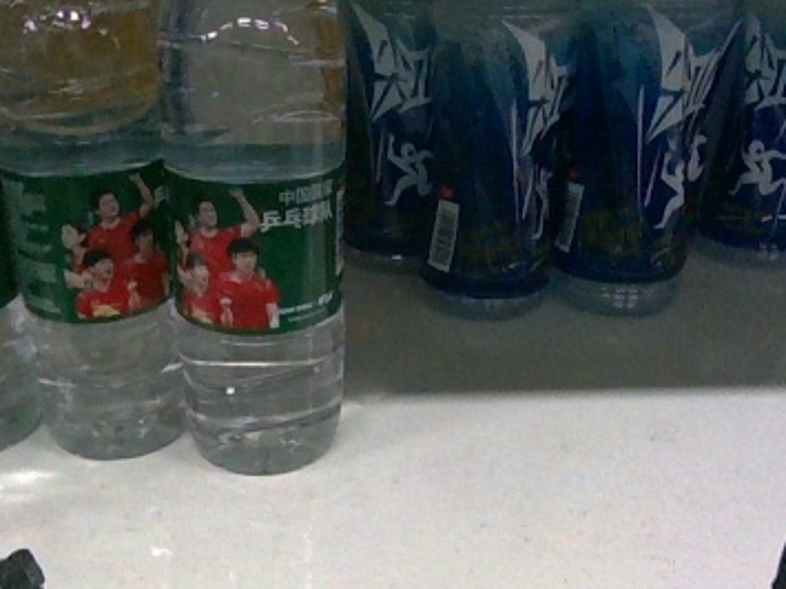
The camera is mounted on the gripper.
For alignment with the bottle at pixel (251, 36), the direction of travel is left.
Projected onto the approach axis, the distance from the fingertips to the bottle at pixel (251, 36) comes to 21 cm.
